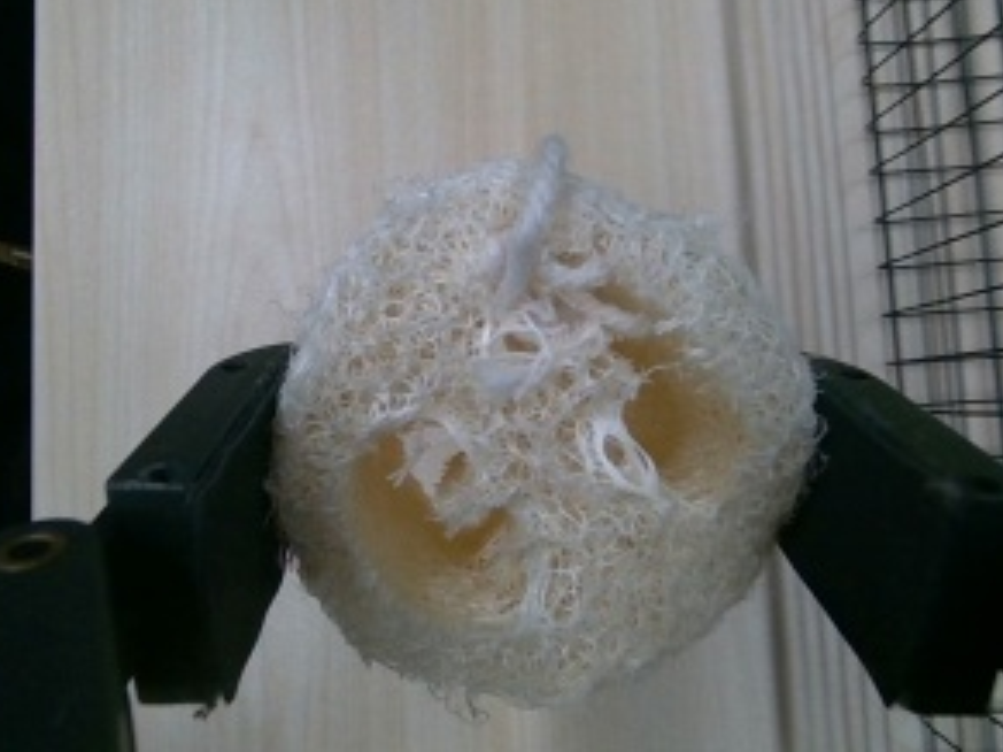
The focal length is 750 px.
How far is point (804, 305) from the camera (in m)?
0.210
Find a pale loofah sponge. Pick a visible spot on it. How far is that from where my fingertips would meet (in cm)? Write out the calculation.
Where the fingertips would meet: at (516, 381), depth ≈ 11.2 cm
Pale loofah sponge: at (546, 415), depth ≈ 6.9 cm
Forward = object depth - fingertip depth = 6.9 - 11.2 = -4.3 cm
Right of the fingertips ≈ -0.1 cm
Down from the fingertips ≈ 0.1 cm
Total distance = √(forward² + right² + down²) = √((-4.3)² + (-0.1)² + 0.1²) = 4.3 cm
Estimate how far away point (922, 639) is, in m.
0.066
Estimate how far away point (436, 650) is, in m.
0.073
